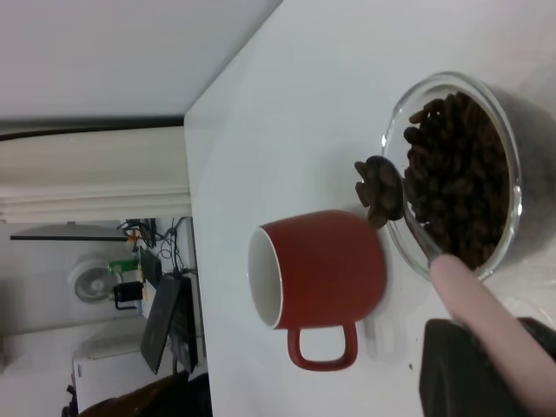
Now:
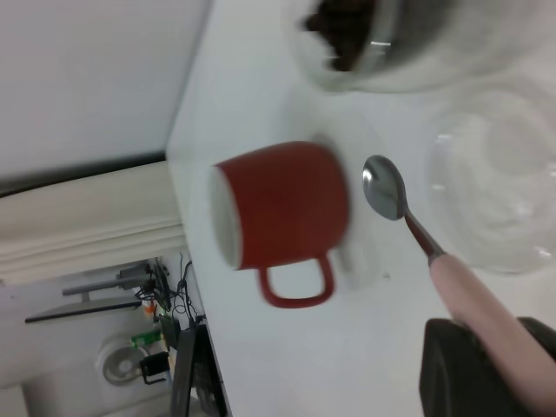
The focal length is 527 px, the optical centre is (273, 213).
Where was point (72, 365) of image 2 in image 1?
[45, 275]
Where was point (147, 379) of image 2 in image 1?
[118, 304]
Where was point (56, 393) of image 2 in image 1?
[26, 300]
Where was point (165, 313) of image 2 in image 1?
[147, 248]
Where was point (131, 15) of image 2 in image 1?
[189, 13]
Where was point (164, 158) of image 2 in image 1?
[182, 123]
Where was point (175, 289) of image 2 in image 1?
[162, 233]
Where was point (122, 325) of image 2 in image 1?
[100, 246]
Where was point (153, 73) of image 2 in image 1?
[194, 58]
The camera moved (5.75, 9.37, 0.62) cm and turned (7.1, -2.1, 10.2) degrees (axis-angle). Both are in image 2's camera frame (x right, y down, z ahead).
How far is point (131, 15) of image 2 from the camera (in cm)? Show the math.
Match in image 1: (189, 13)
Lens distortion: small
Without the rotation = (189, 13) rotated by (-7.1, 2.1, -10.2) degrees = (184, 101)
Shift in y = 101 - 15 = 86 px
Pixels from centre = 101 - 213 = -112 px
Depth = (focal length · move down - pixels from centre · move ahead) / shift = (527 · 9.37 - (-112) · 0.62) / 86 = (4937.99 - (-69.44)) / 86 = 5007.43 / 86 = 58.2 cm
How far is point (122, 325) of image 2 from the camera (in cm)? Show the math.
Match in image 1: (100, 246)
Lens distortion: small
Without the rotation = (100, 246) rotated by (-7.1, 2.1, -10.2) degrees = (132, 340)
Shift in y = 340 - 325 = 15 px
Pixels from centre = 340 - 213 = 127 px
Depth = (focal length · move down - pixels from centre · move ahead) / shift = (527 · 9.37 - 127 · 0.62) / 15 = (4937.99 - 78.74) / 15 = 4859.25 / 15 = 323.9 cm
